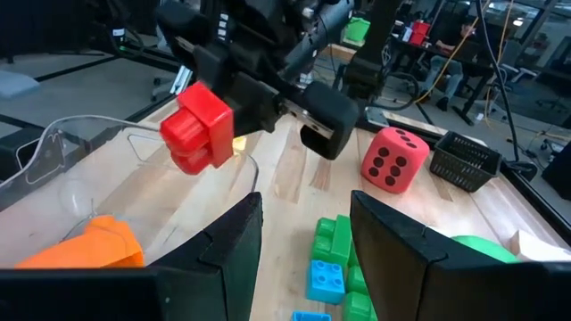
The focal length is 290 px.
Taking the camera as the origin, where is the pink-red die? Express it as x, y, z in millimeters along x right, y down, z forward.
(170, -7, 435)
